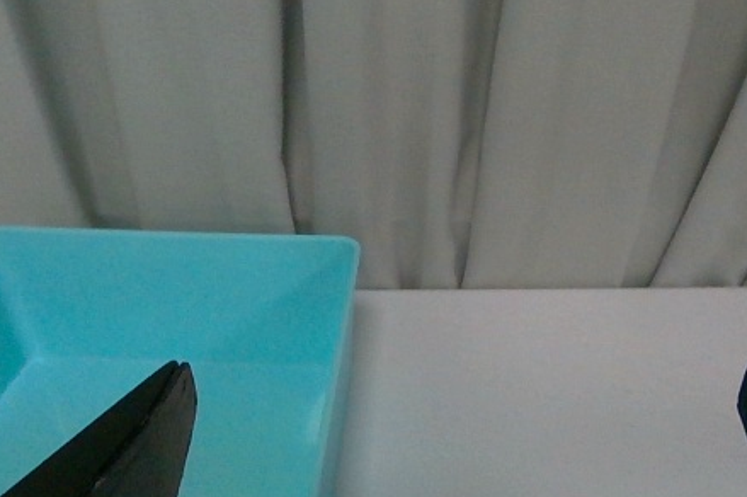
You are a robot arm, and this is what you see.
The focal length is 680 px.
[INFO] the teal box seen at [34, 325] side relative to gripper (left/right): left
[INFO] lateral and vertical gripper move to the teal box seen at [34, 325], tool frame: left: 255 mm, down: 221 mm
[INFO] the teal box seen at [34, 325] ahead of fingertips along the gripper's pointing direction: 288 mm
